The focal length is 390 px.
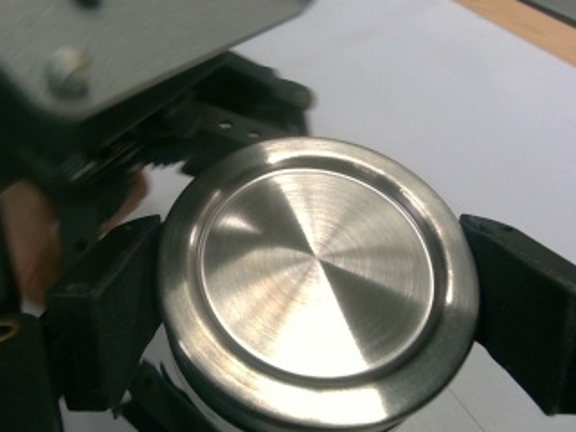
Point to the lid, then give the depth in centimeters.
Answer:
(315, 288), 7.7 centimeters

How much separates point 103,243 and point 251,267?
0.029 meters

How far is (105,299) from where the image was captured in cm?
6.1

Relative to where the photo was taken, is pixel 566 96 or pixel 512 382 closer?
pixel 512 382

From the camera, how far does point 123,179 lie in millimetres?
108

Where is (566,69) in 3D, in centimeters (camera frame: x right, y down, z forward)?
(25.6, -13.5, 36.8)

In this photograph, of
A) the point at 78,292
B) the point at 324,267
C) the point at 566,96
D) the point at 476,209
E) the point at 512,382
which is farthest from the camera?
the point at 566,96

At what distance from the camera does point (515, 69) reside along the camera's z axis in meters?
0.368

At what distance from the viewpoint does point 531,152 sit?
1.007ft

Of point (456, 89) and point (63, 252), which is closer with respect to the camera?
point (63, 252)

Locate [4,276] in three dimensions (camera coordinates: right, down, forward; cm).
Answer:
(-6.3, 1.3, 8.4)

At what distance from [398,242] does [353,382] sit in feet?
0.100

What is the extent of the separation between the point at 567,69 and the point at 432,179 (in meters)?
0.202

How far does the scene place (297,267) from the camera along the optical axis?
7.9cm

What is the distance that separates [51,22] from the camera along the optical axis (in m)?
0.052

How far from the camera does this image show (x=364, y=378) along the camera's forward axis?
0.228ft

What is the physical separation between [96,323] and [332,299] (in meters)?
0.042

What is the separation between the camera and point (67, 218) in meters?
0.095
